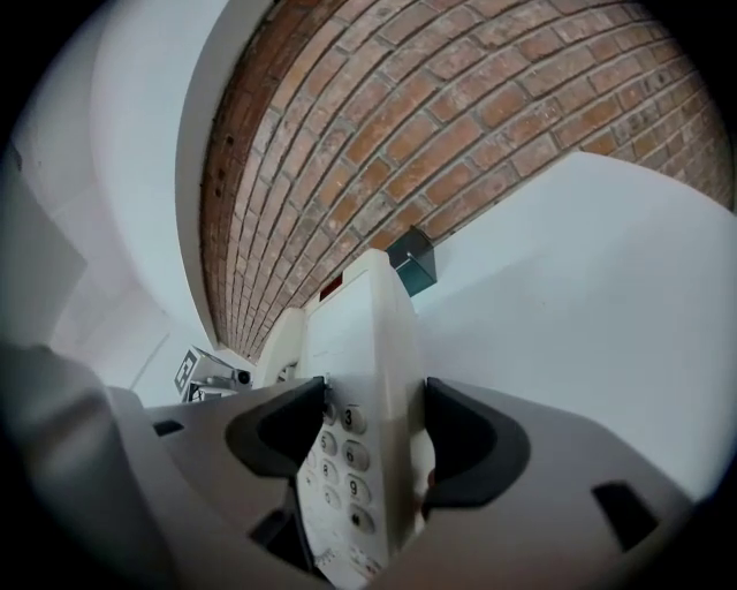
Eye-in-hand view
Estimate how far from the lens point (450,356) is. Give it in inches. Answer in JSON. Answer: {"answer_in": 8.2}
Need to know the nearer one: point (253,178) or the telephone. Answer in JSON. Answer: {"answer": "telephone"}
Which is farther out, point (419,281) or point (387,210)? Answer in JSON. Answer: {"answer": "point (387,210)"}
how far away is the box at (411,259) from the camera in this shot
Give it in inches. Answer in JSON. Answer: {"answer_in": 11.3}
